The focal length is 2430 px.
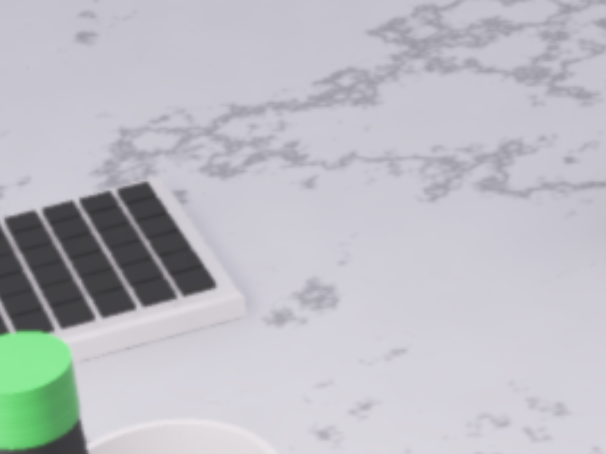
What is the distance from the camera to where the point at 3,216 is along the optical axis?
1.17 m

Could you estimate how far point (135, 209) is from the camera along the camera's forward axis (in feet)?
3.80

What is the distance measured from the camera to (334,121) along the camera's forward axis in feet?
4.12

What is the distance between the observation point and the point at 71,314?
1.08m

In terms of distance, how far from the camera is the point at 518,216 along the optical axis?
1150 mm

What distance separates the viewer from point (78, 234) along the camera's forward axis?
114.5cm

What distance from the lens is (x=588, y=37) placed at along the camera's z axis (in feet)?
4.31

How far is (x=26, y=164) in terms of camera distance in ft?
4.11
